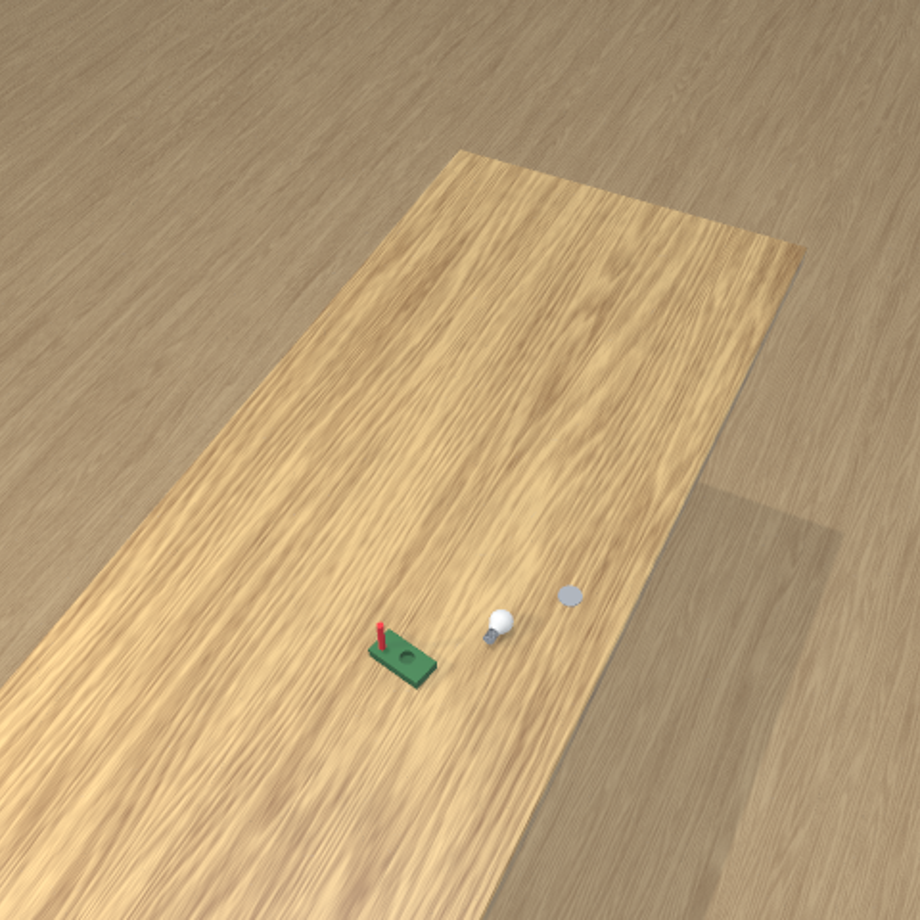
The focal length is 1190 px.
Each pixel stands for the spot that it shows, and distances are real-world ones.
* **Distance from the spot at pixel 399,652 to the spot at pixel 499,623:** 4.0 in
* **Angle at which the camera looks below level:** 49 deg
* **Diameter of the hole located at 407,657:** 0.6 in
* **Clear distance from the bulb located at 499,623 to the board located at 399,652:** 2.1 in
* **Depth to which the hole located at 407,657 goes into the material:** 0.3 in
